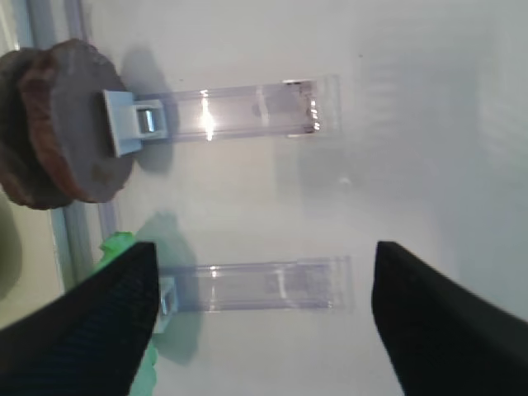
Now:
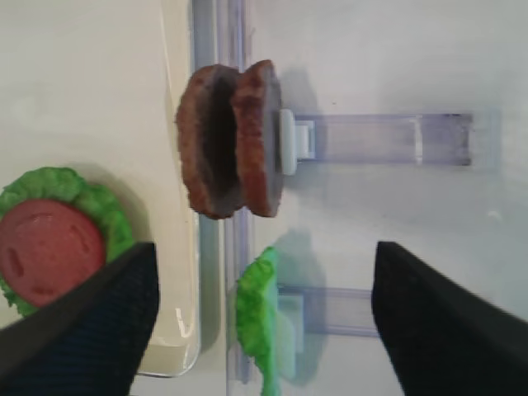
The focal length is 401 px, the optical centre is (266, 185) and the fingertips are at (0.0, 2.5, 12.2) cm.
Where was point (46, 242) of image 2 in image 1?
out of view
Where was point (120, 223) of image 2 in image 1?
out of view
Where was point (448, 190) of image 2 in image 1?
[298, 159]
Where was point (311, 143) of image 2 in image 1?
[158, 122]
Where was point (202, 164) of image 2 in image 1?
[5, 154]
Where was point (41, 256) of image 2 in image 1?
out of view
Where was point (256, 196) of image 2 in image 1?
[63, 182]
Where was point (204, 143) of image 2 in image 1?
[3, 131]
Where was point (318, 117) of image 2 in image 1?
[166, 95]
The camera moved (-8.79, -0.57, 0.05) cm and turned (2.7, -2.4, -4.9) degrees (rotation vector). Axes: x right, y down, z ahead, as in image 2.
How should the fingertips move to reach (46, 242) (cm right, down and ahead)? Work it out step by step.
Same point in image 1: out of view, so can't triangulate
Estimated depth: about 29.1 cm
Right of the camera: about -15.7 cm
Down from the camera: about 4.1 cm
Offset = (right, down, depth) - fingertips = (-15.7, 4.1, 29.1) - (0.0, 2.5, 12.2) = (-15.7, 1.6, 16.9) cm
Between the fingers? no
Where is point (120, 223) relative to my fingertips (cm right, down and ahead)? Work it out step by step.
Same point in image 1: out of view, so can't triangulate
Estimated depth: about 29.0 cm
Right of the camera: about -10.4 cm
Down from the camera: about 2.7 cm
Offset = (right, down, depth) - fingertips = (-10.4, 2.7, 29.0) - (0.0, 2.5, 12.2) = (-10.4, 0.2, 16.8) cm
Between the fingers? no
